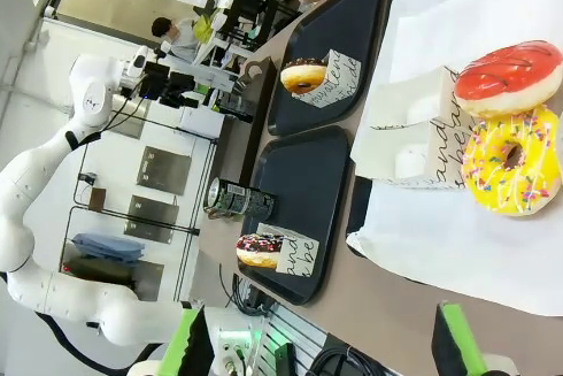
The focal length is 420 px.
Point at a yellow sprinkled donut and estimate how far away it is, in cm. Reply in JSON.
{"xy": [510, 170], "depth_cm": 28.6}
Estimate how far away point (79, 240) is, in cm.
347.5
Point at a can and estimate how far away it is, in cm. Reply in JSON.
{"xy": [228, 199], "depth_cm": 69.6}
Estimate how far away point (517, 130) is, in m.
0.29
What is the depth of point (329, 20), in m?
0.73
